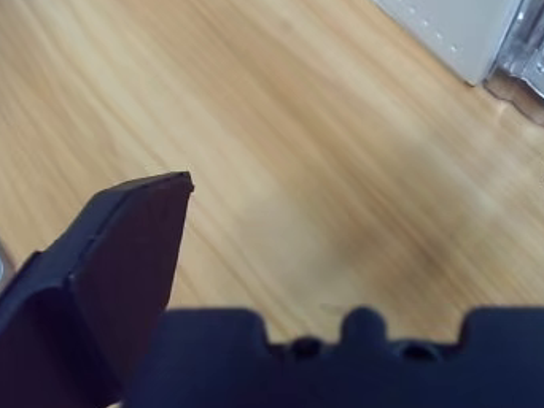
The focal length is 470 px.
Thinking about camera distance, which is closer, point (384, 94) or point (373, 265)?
point (373, 265)

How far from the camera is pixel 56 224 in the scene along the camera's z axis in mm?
293

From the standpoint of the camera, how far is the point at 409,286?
0.25m

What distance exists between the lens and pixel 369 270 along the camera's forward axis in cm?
25.2

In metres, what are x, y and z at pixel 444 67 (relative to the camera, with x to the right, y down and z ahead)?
(0.107, -0.086, 0.282)

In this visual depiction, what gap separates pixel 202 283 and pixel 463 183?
0.512 feet

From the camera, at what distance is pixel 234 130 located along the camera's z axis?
0.29 metres

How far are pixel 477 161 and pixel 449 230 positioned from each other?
47 millimetres

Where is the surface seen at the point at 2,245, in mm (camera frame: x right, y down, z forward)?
(-148, 23, 296)

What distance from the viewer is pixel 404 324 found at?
240 mm

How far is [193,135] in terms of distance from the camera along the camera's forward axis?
296 mm

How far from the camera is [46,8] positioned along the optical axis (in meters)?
0.34

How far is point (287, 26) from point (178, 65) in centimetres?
7.3

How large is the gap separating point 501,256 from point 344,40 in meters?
0.17

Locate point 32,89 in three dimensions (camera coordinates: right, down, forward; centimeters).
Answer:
(-14.6, -7.2, 32.5)

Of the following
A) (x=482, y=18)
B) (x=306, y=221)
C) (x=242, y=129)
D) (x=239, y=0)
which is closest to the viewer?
(x=482, y=18)

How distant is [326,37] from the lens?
0.30m

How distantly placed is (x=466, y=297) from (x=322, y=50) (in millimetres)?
177

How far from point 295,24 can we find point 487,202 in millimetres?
168

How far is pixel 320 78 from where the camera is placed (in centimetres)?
29.4

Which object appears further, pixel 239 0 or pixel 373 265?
pixel 239 0

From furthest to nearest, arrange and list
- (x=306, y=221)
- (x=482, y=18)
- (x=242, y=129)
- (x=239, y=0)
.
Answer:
(x=239, y=0), (x=242, y=129), (x=306, y=221), (x=482, y=18)

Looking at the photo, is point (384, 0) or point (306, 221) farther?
point (384, 0)
